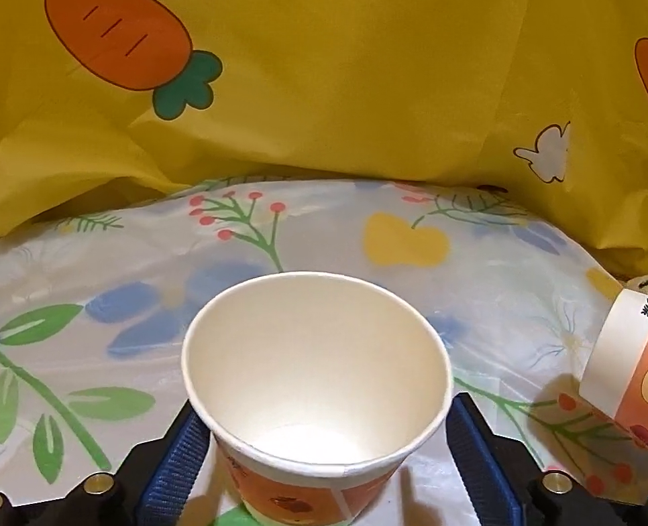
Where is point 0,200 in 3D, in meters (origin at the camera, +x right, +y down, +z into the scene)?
(-0.222, -0.049, 0.214)

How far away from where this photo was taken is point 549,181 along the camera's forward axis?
308 mm

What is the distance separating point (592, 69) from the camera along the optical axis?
29.8cm

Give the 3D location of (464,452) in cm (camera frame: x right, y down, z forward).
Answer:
(3.7, 4.9, 9.4)

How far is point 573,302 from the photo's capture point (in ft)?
0.791

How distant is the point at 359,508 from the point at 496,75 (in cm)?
26.5

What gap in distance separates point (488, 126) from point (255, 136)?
0.178 meters

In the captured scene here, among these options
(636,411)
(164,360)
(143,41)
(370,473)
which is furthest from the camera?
(143,41)

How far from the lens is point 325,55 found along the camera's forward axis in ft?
0.853

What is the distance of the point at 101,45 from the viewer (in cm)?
25.0

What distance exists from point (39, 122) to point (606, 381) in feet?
1.225

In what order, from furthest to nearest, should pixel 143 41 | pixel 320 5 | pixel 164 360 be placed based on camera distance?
pixel 143 41, pixel 320 5, pixel 164 360

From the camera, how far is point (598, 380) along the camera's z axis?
0.415 feet

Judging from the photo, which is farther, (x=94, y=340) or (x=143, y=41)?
(x=143, y=41)

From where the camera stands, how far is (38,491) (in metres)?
0.120

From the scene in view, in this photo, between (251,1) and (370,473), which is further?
(251,1)

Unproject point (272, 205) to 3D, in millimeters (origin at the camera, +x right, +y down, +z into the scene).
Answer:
(-38, -43, 298)

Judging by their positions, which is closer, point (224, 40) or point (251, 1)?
point (251, 1)

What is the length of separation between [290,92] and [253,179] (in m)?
0.077

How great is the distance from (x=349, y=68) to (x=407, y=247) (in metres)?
0.133

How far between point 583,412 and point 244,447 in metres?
0.188

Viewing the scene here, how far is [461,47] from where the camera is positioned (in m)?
0.234

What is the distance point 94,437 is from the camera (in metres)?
0.149
